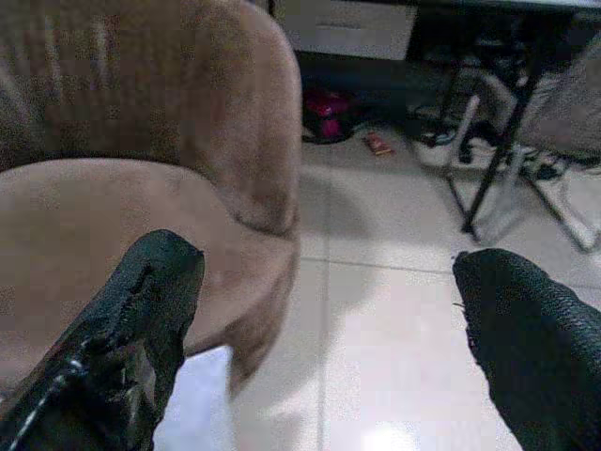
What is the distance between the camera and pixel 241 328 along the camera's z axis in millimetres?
625

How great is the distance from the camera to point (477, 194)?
1265 millimetres

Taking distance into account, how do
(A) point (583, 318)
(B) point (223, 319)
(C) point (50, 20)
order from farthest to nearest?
(C) point (50, 20) > (B) point (223, 319) > (A) point (583, 318)

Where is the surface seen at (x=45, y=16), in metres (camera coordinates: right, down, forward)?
(-0.506, -0.410, 0.756)

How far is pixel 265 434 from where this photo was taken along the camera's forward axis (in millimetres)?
811

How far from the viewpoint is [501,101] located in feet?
3.809

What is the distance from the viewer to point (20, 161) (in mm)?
838

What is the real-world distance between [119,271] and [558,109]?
116.0 cm

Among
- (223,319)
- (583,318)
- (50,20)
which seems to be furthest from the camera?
(50,20)

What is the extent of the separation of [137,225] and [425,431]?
74.2 cm

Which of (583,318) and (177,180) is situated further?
(177,180)

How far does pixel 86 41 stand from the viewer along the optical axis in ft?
2.526

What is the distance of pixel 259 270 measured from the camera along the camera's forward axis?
0.662 m

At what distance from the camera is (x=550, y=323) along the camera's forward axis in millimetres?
68

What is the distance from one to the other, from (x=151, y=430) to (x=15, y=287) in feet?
2.035

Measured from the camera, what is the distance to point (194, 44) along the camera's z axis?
0.738 metres

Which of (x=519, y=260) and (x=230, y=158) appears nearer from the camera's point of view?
(x=519, y=260)

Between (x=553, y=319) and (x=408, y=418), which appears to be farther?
(x=408, y=418)

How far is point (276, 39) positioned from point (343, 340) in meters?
0.719

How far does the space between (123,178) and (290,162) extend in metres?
0.401

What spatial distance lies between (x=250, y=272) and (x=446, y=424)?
584mm

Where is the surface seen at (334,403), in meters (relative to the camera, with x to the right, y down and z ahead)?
(0.079, 0.413, 0.867)

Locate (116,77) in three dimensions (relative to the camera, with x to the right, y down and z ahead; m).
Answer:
(-0.380, -0.301, 0.787)
